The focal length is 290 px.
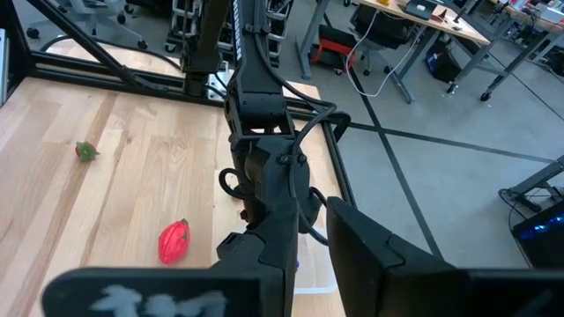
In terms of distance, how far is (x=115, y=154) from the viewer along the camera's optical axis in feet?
1.87

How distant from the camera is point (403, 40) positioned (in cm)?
301.9

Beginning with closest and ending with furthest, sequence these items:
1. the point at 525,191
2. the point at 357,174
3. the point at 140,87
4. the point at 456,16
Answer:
the point at 140,87 < the point at 357,174 < the point at 525,191 < the point at 456,16

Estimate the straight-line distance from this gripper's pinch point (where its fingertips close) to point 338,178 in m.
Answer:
0.62

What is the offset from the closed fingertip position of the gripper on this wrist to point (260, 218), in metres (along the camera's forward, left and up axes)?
(0.283, 0.042, -0.062)

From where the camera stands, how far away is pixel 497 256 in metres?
1.97

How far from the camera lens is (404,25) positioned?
2.90 metres

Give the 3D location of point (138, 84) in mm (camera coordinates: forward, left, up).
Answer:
(680, 347, 181)

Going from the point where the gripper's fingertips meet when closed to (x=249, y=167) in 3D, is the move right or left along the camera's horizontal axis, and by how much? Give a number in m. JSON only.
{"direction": "left", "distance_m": 0.050}

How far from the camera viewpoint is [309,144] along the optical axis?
2.548 feet

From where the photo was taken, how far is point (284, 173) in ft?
1.02

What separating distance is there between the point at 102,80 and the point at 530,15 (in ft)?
14.87

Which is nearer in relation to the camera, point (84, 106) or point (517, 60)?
point (84, 106)

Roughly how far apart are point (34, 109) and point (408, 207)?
2.05 metres

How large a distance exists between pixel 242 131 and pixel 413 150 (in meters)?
2.47

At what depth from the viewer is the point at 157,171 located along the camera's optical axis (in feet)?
1.89

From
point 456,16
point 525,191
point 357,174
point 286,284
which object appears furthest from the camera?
point 456,16

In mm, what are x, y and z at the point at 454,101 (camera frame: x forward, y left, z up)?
(3480, -2103, 720)

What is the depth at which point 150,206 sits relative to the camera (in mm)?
525

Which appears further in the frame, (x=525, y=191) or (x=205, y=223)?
(x=525, y=191)

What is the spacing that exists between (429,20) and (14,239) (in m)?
2.94

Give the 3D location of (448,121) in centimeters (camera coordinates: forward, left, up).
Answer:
(307.4, -178.8, 41.6)

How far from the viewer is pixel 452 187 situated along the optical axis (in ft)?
7.64

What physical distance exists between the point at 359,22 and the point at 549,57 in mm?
4189

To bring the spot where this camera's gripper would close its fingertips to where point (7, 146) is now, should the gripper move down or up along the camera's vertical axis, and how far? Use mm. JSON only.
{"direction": "up", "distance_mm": 43}

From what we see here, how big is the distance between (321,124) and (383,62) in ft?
10.05

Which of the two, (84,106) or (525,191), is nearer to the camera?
(84,106)
